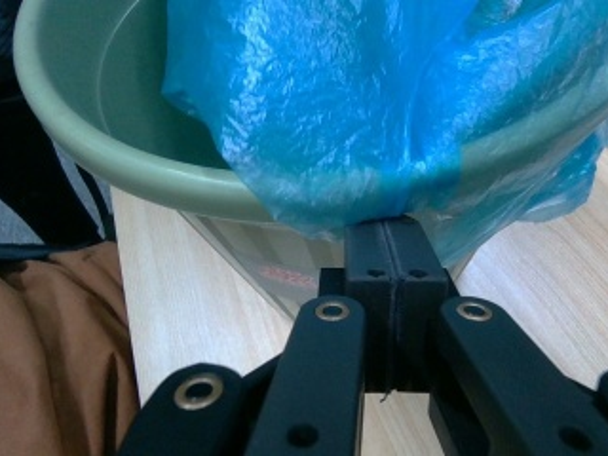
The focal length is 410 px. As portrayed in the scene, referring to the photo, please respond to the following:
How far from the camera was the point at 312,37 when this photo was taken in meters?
0.098

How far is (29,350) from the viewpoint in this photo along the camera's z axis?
0.293 meters

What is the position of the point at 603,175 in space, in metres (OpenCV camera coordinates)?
(0.233, -0.041, 0.301)

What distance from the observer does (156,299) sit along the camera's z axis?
0.309m

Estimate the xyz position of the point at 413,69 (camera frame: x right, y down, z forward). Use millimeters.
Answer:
(27, -40, 101)

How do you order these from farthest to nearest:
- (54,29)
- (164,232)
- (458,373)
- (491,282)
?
(164,232) > (491,282) > (54,29) > (458,373)

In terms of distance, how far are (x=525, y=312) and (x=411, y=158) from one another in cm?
21.7

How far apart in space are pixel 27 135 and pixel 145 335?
26.9cm

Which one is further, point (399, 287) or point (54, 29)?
point (54, 29)

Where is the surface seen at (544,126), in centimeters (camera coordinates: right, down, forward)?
(5.5, -2.3, 8.9)

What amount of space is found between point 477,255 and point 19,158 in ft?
1.473

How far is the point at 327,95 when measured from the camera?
97 mm

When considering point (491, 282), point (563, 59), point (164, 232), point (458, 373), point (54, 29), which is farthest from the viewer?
point (164, 232)

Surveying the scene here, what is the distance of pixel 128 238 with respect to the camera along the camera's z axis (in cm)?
34.3

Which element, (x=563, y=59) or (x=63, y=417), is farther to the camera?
(x=63, y=417)

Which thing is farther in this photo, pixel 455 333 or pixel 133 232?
pixel 133 232

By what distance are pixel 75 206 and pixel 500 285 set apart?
1.596ft

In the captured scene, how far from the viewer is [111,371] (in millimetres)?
306

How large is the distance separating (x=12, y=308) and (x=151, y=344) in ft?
0.365

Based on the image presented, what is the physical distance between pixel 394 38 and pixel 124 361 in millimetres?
299

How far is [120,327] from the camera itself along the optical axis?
340 millimetres

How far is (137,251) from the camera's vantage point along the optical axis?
334mm

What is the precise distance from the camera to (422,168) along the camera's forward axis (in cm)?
9.1
